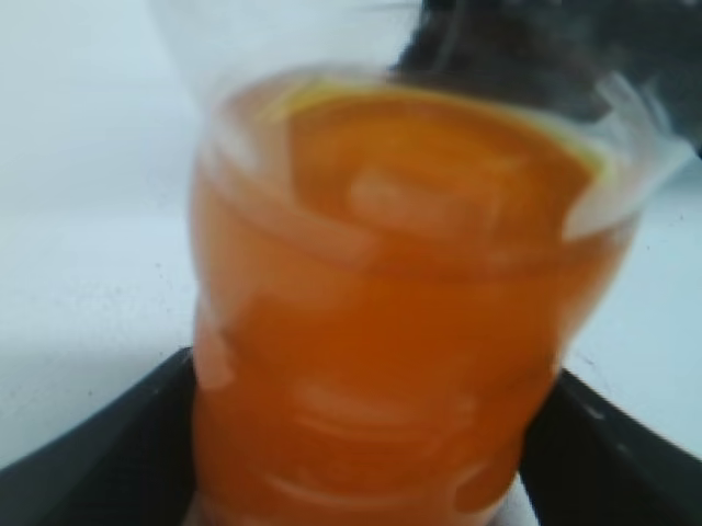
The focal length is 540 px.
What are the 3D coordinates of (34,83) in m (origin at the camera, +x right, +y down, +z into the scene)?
(-0.140, -0.071, 0.240)

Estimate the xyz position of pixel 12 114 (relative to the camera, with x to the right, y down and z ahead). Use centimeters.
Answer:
(-13.7, -5.3, 22.1)

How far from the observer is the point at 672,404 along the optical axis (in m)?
0.155

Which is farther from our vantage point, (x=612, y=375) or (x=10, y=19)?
(x=10, y=19)

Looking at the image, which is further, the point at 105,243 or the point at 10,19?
the point at 10,19

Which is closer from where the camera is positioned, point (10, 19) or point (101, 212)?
point (101, 212)

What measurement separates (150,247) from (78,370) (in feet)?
0.155

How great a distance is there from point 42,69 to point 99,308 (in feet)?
0.495

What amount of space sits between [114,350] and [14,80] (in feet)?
0.524

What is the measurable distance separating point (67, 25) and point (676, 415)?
0.315 metres

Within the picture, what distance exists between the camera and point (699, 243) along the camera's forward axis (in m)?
0.209

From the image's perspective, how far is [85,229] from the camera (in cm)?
18.0

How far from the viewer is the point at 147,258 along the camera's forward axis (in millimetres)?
174

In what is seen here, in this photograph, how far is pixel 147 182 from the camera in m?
0.200

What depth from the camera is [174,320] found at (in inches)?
6.26

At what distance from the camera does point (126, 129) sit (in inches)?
8.70

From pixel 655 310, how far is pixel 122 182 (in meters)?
0.192

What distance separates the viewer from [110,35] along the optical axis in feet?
0.902

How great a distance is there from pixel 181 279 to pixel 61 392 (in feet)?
0.150

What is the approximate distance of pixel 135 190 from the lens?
0.196 meters

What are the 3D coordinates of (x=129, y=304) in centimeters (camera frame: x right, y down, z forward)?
(-6.6, 1.8, 16.1)
